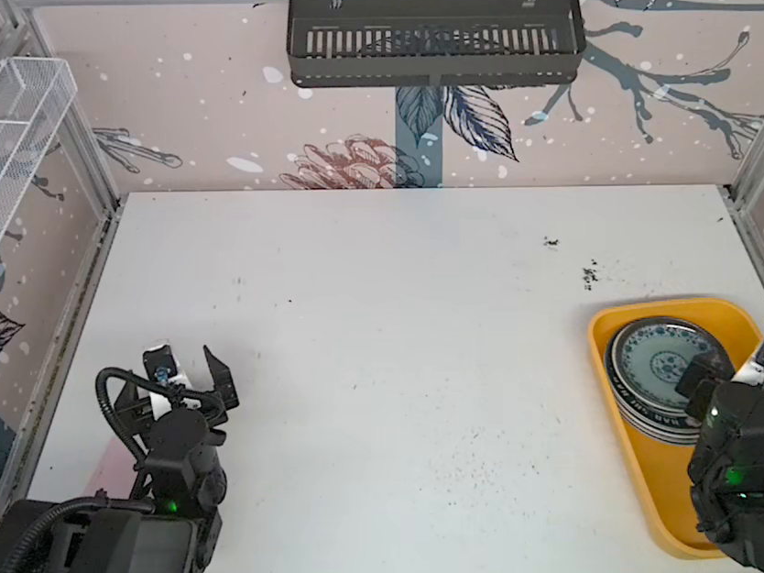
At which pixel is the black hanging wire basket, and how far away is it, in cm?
(339, 38), 95.5 cm
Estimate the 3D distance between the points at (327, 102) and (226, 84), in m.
0.167
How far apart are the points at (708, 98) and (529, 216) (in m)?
0.355
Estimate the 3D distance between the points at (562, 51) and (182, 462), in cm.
72.2
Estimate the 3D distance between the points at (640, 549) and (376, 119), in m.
0.764
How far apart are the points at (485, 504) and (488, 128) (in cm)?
63.2
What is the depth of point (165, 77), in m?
1.082
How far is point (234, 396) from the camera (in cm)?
83.7
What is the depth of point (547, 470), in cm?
90.2
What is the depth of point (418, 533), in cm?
86.1
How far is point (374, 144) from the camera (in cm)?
119.9
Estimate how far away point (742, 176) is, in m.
1.229
